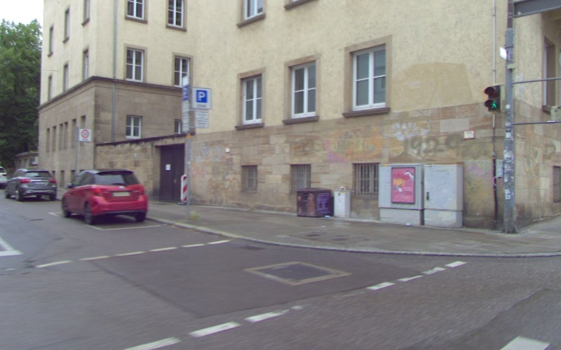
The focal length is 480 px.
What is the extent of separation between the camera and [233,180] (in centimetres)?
1815

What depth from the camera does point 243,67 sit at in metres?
17.9

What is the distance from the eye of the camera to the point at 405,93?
13323 millimetres

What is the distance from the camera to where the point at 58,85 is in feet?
110

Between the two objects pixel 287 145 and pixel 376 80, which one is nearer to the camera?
pixel 376 80

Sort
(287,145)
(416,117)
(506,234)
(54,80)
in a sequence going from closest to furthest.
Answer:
(506,234), (416,117), (287,145), (54,80)

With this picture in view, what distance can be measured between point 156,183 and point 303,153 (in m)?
9.36

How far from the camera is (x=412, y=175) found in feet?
41.7

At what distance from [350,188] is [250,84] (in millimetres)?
6495

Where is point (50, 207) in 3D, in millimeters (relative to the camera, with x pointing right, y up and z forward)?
(-8868, -1211, 17502)

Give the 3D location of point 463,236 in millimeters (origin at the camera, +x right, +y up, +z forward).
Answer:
(3443, -1137, 9910)

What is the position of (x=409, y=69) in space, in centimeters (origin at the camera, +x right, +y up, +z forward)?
(332, 267, 1326)

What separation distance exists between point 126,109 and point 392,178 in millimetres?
19532

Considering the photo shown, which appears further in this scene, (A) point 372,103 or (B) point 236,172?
(B) point 236,172

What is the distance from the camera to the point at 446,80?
1256 centimetres

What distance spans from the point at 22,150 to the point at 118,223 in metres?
43.7

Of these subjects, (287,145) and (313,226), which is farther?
(287,145)

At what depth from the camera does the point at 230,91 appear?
1831 centimetres

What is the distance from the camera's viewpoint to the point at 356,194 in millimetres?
14396

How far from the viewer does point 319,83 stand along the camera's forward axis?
50.3 feet

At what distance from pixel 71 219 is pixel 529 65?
1232 cm

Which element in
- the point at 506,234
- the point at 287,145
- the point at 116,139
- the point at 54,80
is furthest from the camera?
the point at 54,80

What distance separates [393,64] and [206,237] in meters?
7.03
